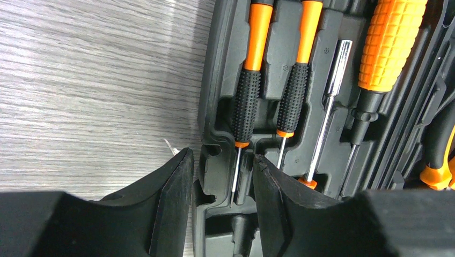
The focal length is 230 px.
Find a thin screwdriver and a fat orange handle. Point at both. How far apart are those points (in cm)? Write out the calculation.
Thin screwdriver: at (248, 101), depth ≈ 13.0 cm
Fat orange handle: at (398, 13), depth ≈ 13.4 cm
Difference across the image ≈ 10.2 cm
Depth difference = 13.4 - 13.0 = 0.4 cm
Total distance = √(difference across the image² + depth difference²) = √(10.2² + 0.4²) = 10.2 cm
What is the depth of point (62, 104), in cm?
12.4
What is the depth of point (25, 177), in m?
0.13
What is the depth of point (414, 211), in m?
0.03
